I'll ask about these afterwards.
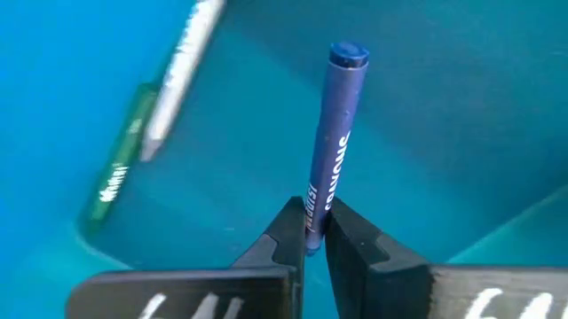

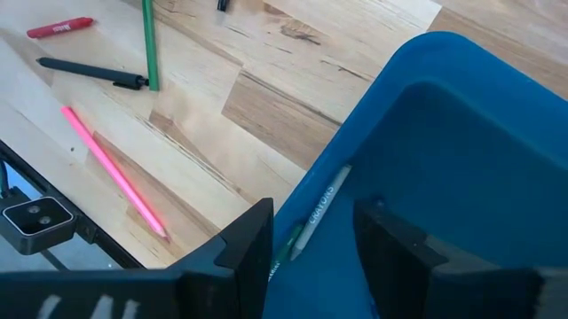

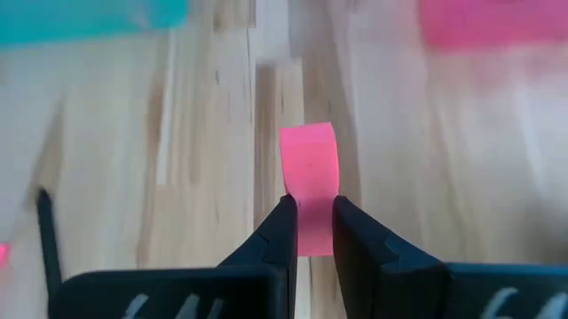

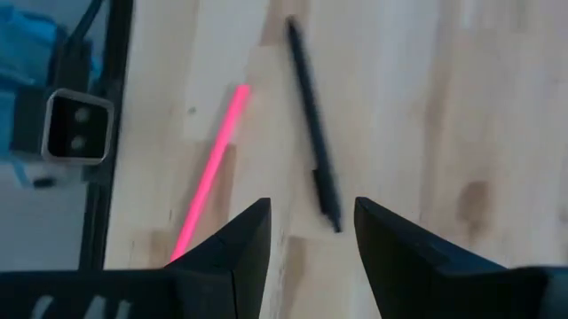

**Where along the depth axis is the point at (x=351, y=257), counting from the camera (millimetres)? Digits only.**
184

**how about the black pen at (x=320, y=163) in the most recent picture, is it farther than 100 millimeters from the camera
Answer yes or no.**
yes

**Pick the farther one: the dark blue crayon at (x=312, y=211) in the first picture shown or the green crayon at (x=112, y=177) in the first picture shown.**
green crayon

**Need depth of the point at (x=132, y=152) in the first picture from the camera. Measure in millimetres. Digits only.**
126

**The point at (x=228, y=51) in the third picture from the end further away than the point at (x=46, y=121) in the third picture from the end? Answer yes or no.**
no

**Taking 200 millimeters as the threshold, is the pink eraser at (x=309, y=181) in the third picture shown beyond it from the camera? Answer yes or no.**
no

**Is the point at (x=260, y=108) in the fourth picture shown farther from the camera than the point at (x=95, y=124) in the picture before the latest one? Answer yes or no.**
no

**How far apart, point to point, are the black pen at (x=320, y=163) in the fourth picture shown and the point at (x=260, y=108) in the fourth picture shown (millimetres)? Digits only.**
56

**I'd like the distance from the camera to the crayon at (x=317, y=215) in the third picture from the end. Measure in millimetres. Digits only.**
207

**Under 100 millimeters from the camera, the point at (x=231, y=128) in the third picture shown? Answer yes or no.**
no

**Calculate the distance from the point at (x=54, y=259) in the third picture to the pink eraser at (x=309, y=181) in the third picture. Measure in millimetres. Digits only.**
256

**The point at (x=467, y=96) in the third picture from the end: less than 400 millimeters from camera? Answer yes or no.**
yes

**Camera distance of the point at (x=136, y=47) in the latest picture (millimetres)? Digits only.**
211

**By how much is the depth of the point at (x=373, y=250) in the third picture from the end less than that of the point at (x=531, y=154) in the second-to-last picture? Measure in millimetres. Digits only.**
139

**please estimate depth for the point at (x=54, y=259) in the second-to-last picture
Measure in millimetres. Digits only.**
236

